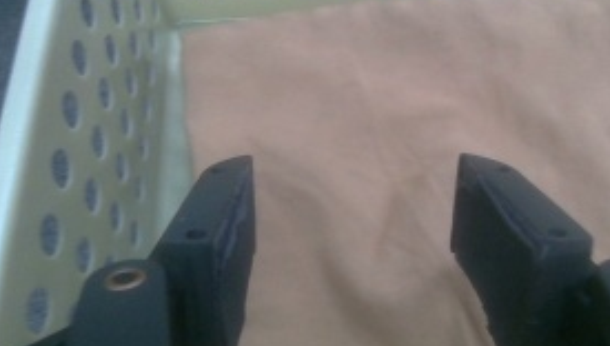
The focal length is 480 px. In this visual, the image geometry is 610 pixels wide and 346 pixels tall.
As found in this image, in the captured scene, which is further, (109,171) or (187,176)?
(187,176)

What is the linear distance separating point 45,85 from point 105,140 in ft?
0.099

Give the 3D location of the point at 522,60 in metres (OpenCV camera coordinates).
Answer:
(0.081, -0.042, 0.176)

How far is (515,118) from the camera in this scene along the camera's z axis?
169 millimetres

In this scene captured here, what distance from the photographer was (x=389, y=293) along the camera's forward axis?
0.137 meters

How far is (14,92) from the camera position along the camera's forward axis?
9.6 cm

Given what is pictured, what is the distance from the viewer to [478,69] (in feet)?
0.581

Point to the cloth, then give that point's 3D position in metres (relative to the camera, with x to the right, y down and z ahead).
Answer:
[415,87], at (0.041, -0.031, 0.176)

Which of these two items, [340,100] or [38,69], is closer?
[38,69]

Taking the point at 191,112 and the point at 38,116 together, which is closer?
the point at 38,116

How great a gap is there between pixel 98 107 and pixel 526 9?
15.9 cm

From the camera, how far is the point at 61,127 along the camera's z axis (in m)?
0.106

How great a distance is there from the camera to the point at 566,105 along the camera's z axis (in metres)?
0.166

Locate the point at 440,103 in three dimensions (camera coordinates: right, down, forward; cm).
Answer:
(4.9, -2.5, 17.3)

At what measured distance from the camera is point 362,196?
0.503 ft

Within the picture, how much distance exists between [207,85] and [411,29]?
0.265 feet

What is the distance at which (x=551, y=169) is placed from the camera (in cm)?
15.9
